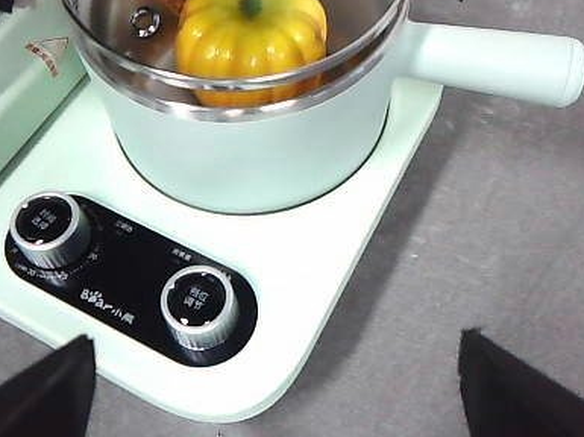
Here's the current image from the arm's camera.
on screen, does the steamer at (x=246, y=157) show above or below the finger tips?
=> above
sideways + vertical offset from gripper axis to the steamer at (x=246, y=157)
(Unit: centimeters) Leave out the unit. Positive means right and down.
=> [-1.3, 2.3]
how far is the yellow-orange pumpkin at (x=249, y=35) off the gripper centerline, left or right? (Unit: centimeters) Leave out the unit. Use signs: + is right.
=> -1.3
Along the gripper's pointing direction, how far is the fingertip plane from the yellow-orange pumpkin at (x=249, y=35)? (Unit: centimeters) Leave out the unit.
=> 23.8
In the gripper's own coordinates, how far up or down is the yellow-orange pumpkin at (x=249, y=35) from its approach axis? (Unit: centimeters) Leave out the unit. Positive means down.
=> -2.2
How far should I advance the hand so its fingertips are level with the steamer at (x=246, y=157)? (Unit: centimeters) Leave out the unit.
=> 18.3
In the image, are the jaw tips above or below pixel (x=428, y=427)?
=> above
